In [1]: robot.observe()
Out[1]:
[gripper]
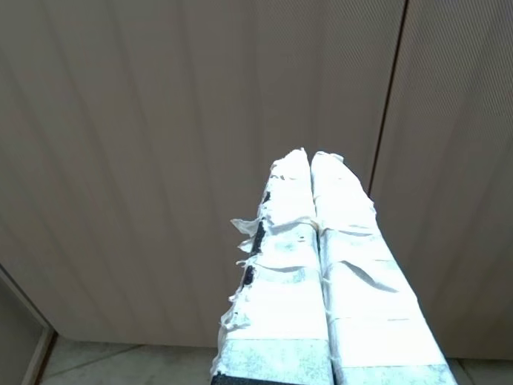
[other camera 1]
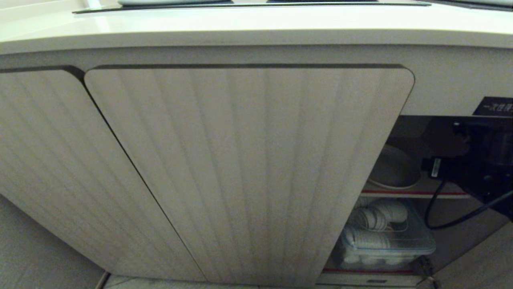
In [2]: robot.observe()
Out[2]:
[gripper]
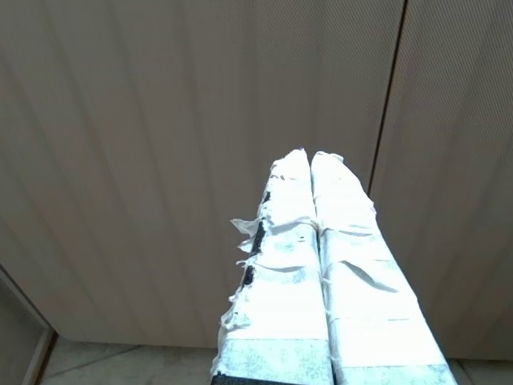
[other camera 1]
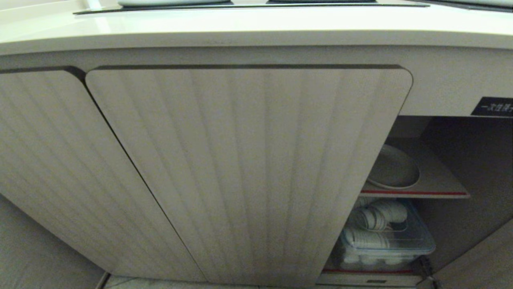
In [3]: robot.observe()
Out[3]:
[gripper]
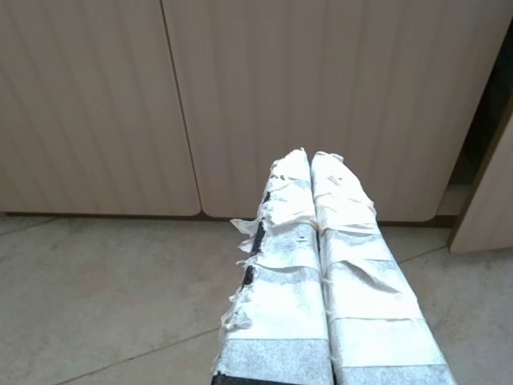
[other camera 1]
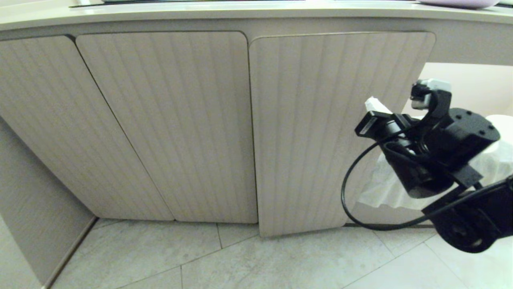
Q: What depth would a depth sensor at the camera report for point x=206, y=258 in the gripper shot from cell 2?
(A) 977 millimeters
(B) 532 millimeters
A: B
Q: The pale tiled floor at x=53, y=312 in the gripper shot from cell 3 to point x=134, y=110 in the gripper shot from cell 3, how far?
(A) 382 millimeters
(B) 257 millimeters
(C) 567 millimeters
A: A
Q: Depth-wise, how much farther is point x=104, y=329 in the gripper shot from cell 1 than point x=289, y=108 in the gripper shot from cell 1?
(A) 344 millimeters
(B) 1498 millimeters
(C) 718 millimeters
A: A
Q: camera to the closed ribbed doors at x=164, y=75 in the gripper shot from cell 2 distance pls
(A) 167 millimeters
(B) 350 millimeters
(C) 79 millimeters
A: B
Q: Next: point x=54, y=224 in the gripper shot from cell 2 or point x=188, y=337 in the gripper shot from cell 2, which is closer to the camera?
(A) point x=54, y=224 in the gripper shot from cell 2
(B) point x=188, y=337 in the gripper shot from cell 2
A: A
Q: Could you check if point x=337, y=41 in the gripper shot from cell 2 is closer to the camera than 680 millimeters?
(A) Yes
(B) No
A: A
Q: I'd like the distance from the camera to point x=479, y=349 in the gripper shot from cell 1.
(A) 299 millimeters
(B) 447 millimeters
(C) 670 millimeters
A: C
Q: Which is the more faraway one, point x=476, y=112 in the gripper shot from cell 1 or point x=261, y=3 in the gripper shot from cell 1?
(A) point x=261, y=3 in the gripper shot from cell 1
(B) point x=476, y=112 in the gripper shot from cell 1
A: B
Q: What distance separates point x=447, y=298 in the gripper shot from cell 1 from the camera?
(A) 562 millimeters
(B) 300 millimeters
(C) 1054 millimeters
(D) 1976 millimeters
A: A
